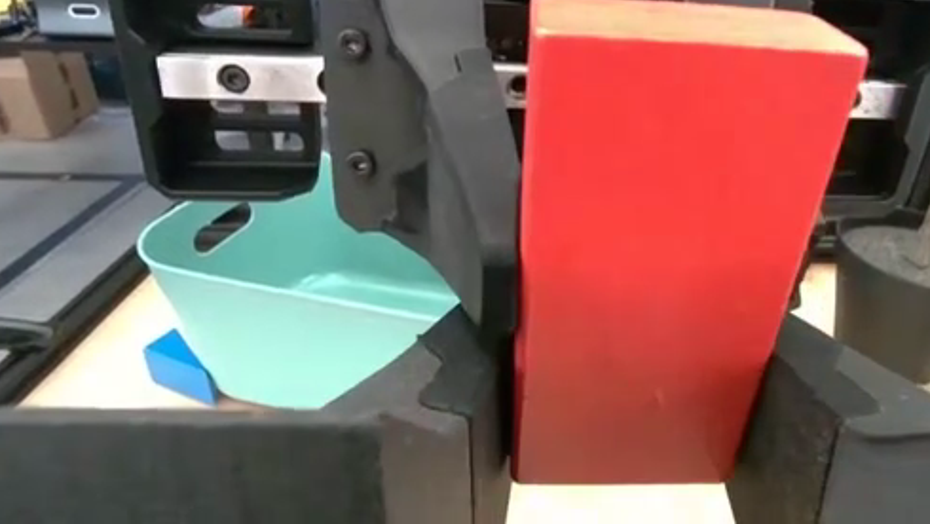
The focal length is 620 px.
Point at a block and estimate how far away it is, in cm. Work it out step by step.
Location: (676, 223)
Opposite edges: (520, 237), (805, 250)
Size in pixels = √((805 - 520)² + (250 - 237)²) = 285 px
True size ≈ 3.2 cm
Depth = focal length · true size / size in pixels = 620 · 3.2 / 285 = 7.0 cm
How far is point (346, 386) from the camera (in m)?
0.367
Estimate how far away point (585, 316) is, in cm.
7.2
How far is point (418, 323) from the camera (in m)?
0.324
